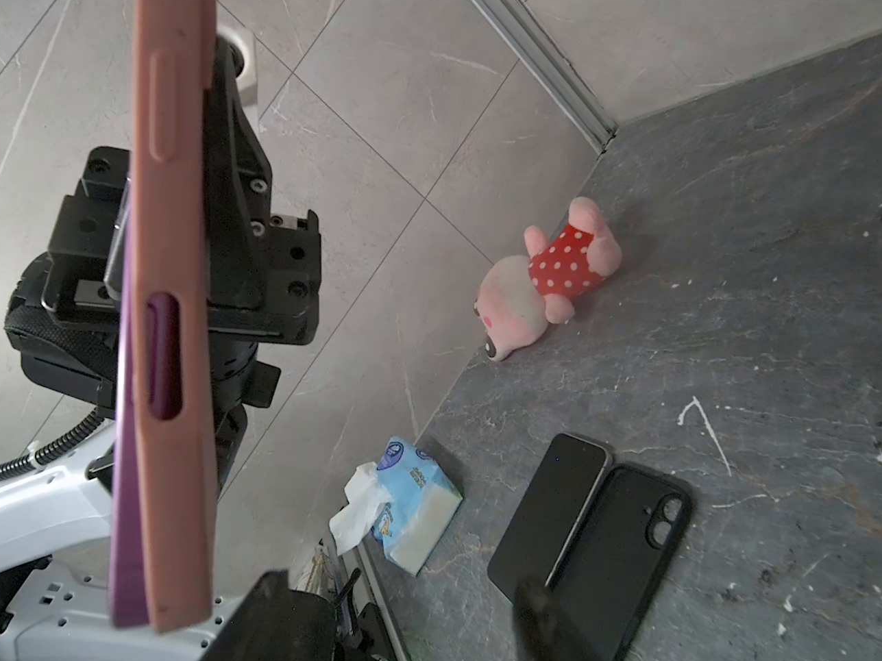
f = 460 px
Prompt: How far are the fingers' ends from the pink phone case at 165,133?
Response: approximately 9 centimetres

